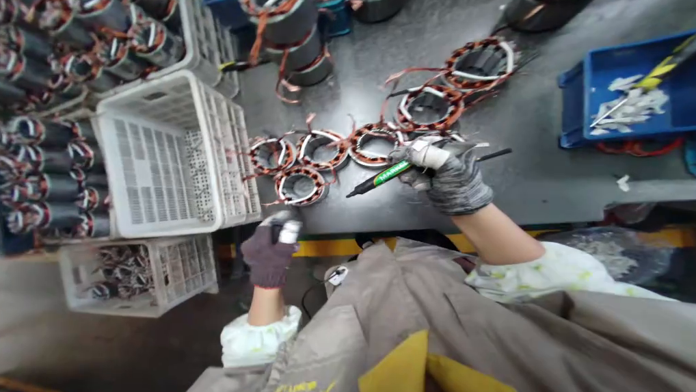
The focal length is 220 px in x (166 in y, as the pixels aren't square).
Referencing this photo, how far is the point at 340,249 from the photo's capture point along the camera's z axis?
1230mm

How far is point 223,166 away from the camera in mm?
605

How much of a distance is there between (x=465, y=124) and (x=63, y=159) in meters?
1.185

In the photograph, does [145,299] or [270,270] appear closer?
[270,270]

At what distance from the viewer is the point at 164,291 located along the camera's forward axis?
29.75 inches

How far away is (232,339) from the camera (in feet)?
0.920

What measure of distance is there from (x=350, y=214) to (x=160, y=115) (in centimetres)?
90.5

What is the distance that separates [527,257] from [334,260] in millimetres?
1062

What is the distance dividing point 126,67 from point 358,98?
0.687 meters

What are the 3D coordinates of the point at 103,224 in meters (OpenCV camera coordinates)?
(-0.842, 0.128, 0.614)

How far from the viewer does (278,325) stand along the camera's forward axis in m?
0.298

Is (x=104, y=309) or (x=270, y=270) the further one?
(x=104, y=309)

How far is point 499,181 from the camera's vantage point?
524mm

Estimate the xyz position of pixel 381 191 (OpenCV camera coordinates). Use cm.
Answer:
(7.5, -1.2, 53.9)

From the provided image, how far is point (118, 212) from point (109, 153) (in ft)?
0.866

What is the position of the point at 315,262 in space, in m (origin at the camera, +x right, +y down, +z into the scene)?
(-0.195, 0.524, 1.249)

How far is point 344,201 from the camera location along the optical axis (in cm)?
54.4

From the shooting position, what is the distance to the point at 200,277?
0.935 metres

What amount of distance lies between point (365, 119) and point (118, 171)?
834 millimetres

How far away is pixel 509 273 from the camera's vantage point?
0.932ft
